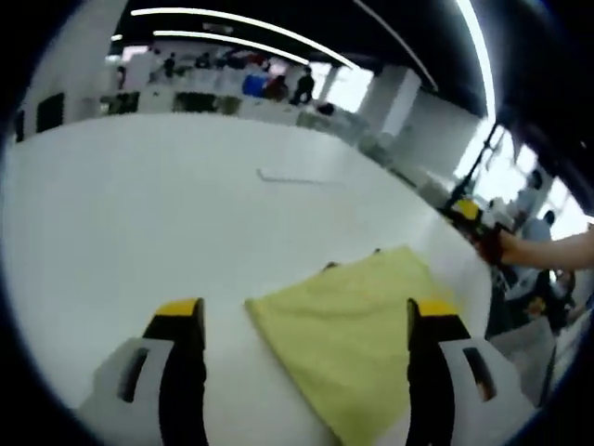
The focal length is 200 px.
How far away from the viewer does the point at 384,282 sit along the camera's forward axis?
28.0 centimetres

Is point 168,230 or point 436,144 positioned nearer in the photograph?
point 168,230

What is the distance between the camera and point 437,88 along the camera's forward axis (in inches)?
128.36

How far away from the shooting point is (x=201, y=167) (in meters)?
0.37

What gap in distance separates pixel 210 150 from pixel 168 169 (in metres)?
0.15

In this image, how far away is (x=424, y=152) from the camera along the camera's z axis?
421.5cm

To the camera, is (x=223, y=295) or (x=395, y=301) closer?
(x=223, y=295)

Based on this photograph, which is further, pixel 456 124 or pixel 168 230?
pixel 456 124

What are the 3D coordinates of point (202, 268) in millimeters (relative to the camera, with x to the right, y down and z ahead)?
(-119, 60, 203)

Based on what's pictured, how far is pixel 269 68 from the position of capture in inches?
158.05

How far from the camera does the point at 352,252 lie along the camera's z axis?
0.33 metres

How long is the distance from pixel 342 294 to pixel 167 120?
0.79 m

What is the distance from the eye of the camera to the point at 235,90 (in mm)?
1855

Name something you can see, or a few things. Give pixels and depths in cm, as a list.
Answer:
- folded yellow garment (348, 330): 19.9 cm
- white table (140, 214): 21.5 cm

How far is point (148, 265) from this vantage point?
0.558 feet

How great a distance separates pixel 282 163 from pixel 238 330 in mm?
451

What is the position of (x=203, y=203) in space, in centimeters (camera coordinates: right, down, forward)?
(-16.4, -2.2, 29.0)

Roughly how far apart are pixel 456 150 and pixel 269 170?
199.81 inches
